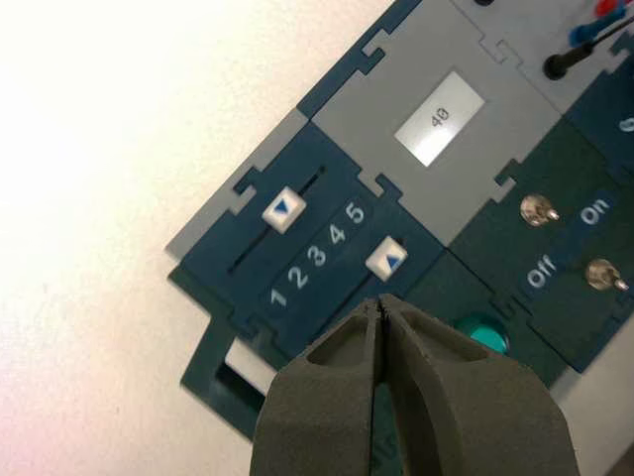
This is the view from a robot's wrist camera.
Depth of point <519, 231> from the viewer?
0.230m
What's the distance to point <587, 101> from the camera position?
0.229m
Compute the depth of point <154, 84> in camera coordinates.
0.308m
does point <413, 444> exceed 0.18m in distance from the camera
no
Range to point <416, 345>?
0.095m
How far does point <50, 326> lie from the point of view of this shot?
0.311m
